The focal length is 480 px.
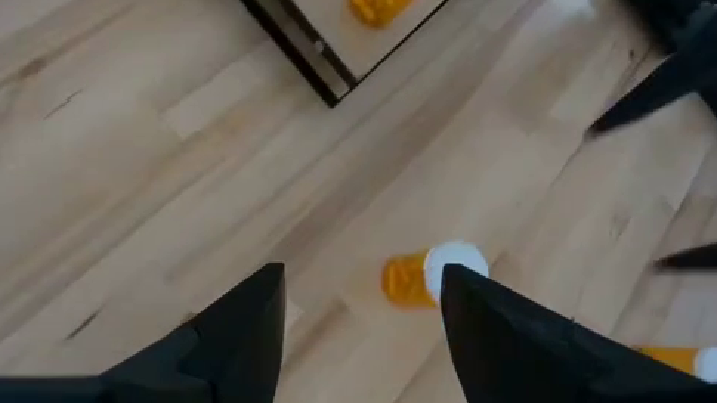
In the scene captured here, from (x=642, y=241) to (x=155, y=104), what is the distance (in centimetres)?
47.4

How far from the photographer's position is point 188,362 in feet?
0.198

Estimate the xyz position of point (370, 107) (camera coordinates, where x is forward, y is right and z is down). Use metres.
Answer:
(0.381, 0.008, -0.075)

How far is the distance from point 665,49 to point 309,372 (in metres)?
0.560

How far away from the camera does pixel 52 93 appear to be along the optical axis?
0.905ft

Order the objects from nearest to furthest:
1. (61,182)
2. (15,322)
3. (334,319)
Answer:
1. (15,322)
2. (61,182)
3. (334,319)

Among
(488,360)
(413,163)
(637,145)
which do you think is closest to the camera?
(488,360)

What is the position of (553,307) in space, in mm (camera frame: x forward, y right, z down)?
(428, 169, 93)

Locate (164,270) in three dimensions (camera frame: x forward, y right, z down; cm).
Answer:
(28.6, -11.9, 4.3)

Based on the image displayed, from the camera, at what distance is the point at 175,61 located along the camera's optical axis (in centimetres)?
31.5

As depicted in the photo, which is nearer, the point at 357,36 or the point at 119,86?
the point at 119,86

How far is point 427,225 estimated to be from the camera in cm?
38.3

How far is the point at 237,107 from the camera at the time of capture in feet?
1.079

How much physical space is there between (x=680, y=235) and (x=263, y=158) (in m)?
0.460

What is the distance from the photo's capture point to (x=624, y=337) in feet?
1.512

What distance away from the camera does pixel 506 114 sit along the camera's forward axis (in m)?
0.449

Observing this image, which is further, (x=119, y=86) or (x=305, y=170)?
(x=305, y=170)

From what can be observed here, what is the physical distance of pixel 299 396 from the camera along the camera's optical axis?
0.309 m

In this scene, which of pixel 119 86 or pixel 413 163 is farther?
pixel 413 163

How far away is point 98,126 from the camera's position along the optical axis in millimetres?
284

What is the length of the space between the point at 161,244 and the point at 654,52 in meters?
0.586

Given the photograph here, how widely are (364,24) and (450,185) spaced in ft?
0.481

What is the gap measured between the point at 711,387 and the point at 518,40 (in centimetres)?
48.0
